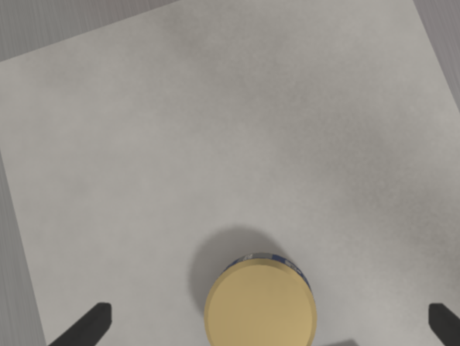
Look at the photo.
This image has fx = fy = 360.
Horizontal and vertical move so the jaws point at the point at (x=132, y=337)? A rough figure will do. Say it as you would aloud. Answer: Left by eleven centimetres, then down by twelve centimetres
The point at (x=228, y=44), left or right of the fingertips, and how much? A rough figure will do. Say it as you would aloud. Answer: Left by four centimetres
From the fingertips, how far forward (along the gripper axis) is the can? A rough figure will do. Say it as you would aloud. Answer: Fourteen centimetres
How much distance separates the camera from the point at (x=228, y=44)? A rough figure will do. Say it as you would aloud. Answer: Thirty-three centimetres
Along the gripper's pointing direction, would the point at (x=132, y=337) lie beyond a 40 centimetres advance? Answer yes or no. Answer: No
